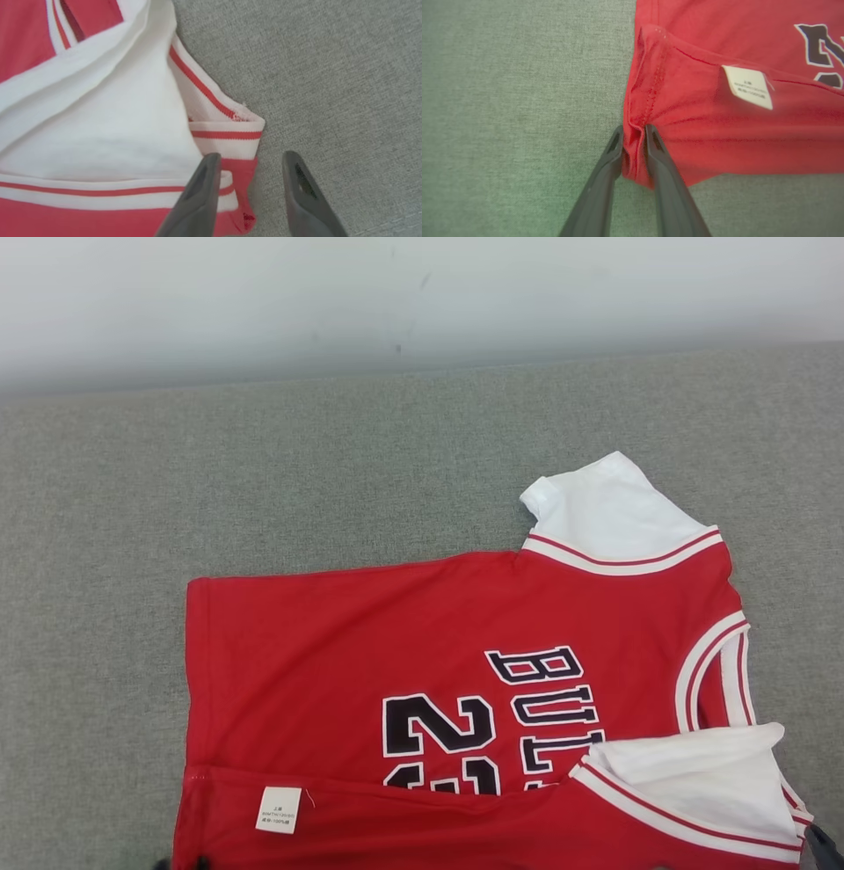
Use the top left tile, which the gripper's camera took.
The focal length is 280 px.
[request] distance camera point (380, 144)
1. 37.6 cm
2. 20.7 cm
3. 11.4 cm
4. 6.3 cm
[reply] 3
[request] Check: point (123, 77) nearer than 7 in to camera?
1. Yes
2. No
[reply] 1
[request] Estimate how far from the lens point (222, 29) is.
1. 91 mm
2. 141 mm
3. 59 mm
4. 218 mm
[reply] 2
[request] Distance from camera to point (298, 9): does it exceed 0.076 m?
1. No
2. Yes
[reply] 2
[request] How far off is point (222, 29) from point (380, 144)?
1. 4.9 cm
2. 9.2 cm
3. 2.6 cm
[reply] 2
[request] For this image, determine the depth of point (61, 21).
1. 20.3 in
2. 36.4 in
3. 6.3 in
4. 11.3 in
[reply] 3
